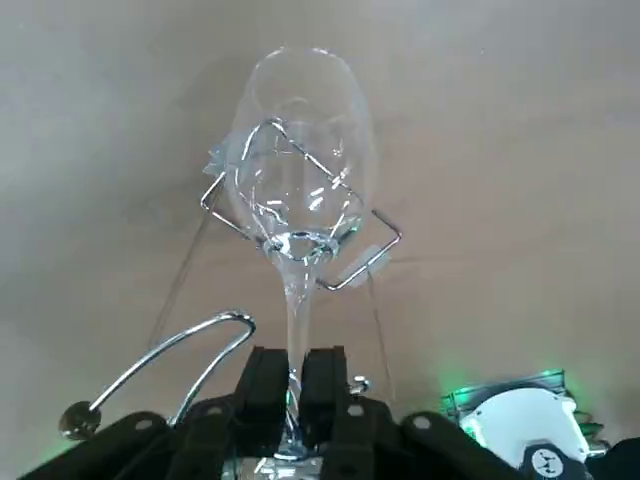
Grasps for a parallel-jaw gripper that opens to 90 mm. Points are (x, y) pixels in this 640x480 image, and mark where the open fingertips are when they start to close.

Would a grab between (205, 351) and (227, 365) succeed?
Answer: Yes

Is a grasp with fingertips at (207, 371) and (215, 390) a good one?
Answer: No

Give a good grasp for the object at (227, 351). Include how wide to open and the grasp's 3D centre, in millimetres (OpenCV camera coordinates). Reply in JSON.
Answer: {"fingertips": [[191, 371], [230, 360]], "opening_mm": 62, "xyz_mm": [-153, 167, 527]}

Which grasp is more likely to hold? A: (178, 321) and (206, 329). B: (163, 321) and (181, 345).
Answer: B

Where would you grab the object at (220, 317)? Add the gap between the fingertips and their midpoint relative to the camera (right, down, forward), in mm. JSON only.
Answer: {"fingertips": [[180, 318], [198, 334]], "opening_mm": 37, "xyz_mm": [-180, 111, 520]}

